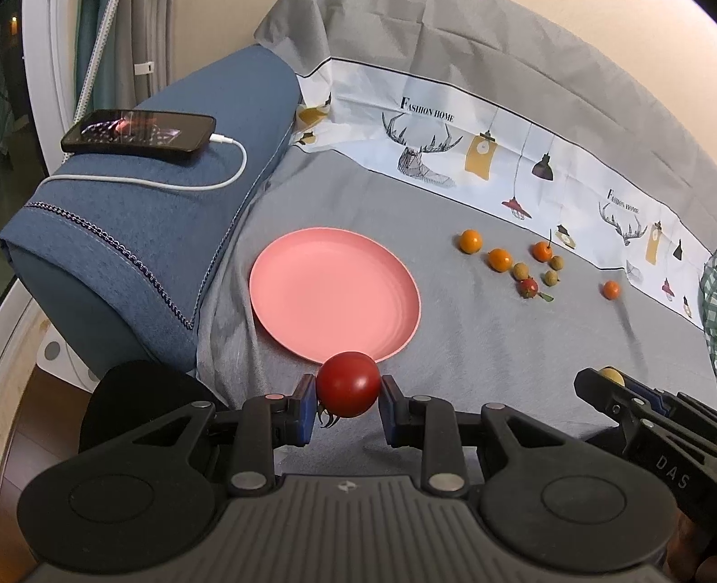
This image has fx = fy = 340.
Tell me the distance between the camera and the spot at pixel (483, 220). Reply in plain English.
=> The camera is 609mm from the spot at pixel (483, 220).
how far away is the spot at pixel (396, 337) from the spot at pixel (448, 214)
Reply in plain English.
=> Straight line: 311mm.
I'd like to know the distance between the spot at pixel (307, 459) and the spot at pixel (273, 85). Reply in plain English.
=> Close to 551mm.
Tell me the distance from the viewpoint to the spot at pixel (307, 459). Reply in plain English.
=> Approximately 292mm.
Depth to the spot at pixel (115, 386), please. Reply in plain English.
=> Depth: 225mm.
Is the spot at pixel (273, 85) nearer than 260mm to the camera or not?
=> No
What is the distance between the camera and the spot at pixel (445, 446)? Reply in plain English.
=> Around 74mm.
